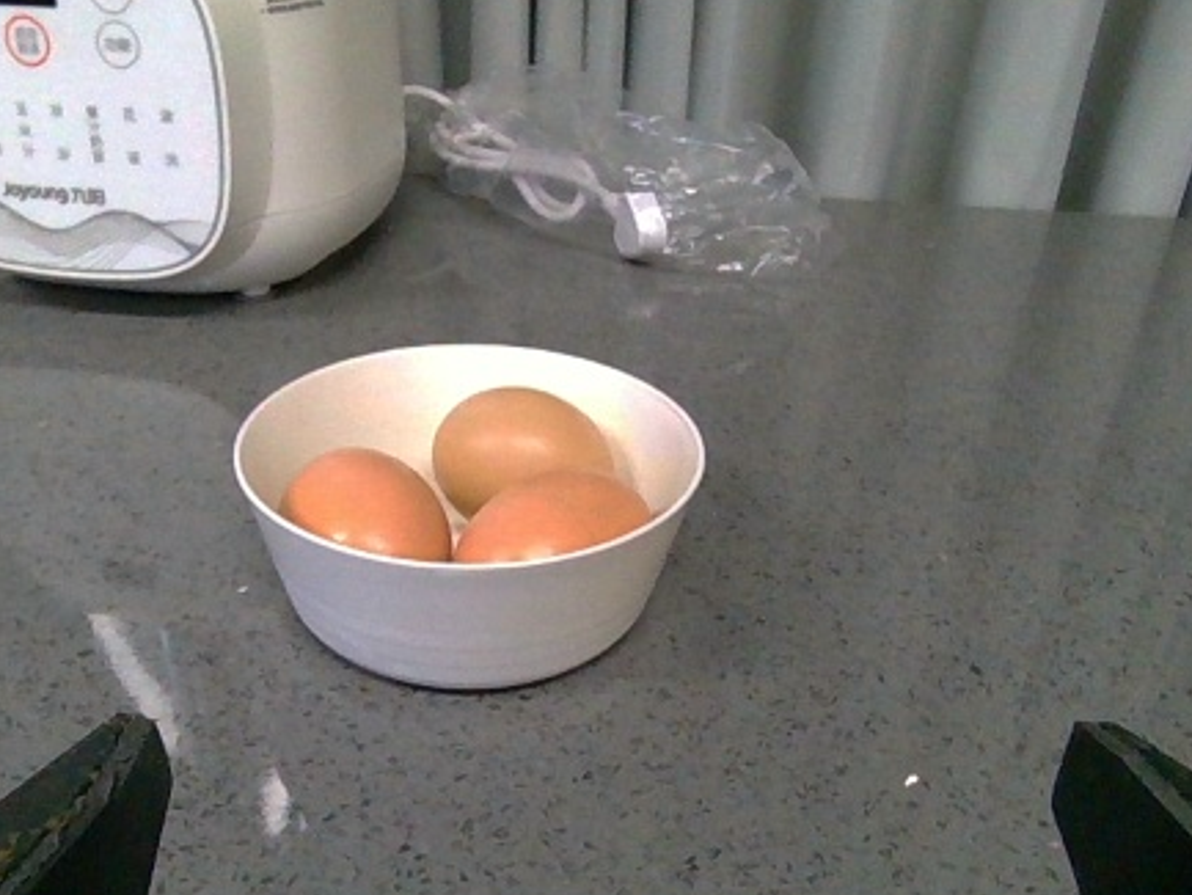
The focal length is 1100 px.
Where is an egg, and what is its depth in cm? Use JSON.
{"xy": [370, 502], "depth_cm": 26.7}
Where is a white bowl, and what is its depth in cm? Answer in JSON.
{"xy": [436, 626], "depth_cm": 24.7}
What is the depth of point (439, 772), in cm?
24.6
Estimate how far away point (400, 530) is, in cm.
26.3
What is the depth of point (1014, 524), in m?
0.344
